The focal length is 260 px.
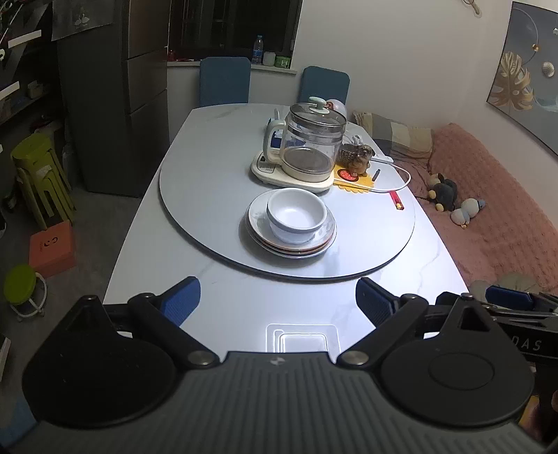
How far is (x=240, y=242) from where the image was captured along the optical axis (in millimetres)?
553

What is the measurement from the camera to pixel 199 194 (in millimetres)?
651

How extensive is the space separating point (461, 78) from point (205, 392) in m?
2.59

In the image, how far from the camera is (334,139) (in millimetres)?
620

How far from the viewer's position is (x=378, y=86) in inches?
69.58

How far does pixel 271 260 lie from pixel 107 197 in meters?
1.77

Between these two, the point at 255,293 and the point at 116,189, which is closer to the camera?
the point at 255,293

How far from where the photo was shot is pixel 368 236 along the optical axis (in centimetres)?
62.5

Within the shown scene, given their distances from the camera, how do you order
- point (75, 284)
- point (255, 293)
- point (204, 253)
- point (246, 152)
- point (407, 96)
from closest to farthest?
point (255, 293) < point (204, 253) < point (246, 152) < point (75, 284) < point (407, 96)

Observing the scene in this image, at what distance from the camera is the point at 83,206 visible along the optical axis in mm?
1581

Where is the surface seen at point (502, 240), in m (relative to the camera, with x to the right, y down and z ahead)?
(1.356, 0.128, 1.145)

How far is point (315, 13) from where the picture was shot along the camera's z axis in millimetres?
1407

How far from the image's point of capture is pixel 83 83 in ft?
3.65

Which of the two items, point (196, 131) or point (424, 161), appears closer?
point (196, 131)

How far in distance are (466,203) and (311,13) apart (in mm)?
1686

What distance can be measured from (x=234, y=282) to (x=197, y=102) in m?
1.75

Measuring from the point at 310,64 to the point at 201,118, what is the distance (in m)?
1.11

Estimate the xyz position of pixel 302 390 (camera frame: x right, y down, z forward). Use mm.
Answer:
(5, 38, 49)

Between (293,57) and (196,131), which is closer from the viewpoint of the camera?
(196,131)

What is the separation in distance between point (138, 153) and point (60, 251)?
32.45 inches

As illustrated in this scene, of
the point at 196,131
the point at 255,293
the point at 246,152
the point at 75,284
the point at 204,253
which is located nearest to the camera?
the point at 255,293

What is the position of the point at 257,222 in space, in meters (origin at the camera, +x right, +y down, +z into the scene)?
(-0.043, 0.007, 0.548)

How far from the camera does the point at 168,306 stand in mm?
101
